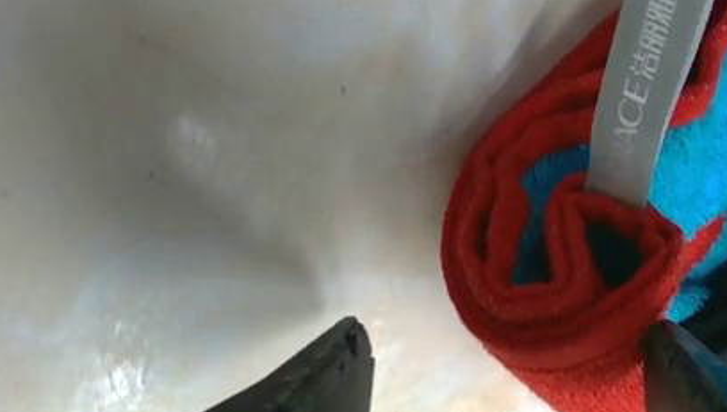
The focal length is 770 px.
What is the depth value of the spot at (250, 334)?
15.3 centimetres
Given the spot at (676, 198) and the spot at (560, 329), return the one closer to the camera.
The spot at (560, 329)
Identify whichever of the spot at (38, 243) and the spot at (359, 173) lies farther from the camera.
The spot at (359, 173)
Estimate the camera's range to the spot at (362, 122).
13.8 centimetres
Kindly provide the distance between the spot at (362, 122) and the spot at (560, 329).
5.2 centimetres
